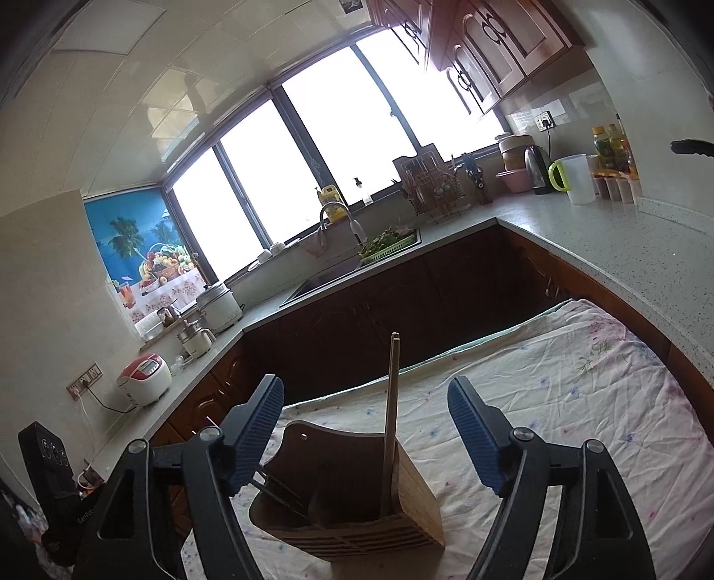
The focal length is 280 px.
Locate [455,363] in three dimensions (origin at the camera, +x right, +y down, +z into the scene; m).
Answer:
(0.161, 0.099, 0.452)

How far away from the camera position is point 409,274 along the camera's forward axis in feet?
3.860

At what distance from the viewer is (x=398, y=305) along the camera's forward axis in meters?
1.251

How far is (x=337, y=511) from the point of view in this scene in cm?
18.8

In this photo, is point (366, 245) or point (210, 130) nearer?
point (366, 245)

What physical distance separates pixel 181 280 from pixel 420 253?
1874 millimetres

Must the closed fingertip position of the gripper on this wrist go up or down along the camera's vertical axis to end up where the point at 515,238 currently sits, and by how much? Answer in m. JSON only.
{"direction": "up", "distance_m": 0.278}

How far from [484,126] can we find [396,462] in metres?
1.952

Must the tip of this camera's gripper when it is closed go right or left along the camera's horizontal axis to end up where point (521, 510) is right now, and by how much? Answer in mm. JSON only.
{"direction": "right", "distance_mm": 37}

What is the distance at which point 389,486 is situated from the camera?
0.604 feet

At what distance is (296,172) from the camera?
5.868 feet

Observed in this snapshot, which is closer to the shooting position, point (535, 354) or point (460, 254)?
point (535, 354)

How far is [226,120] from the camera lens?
5.304 ft

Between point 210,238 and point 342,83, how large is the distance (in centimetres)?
166.7

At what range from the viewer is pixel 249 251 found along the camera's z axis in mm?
2089

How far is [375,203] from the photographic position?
159.1 cm

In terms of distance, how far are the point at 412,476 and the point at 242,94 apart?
7.791 ft

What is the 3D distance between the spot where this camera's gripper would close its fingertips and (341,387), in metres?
1.455

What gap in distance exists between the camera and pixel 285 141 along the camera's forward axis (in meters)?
1.699

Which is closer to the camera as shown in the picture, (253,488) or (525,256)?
(253,488)

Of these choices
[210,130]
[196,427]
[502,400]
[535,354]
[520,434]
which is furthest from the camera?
[210,130]

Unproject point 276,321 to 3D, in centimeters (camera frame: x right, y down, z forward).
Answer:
(-45.3, 8.3, 139.8)

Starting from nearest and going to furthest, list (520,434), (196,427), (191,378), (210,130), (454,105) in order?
(520,434)
(196,427)
(191,378)
(454,105)
(210,130)

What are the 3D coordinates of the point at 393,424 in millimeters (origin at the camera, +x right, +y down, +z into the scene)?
(23, 88, 190)

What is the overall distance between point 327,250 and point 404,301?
0.748 m

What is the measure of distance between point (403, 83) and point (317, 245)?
129.8 centimetres

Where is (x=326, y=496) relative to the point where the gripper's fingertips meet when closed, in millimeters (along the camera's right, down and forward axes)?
(-32, 127, 64)
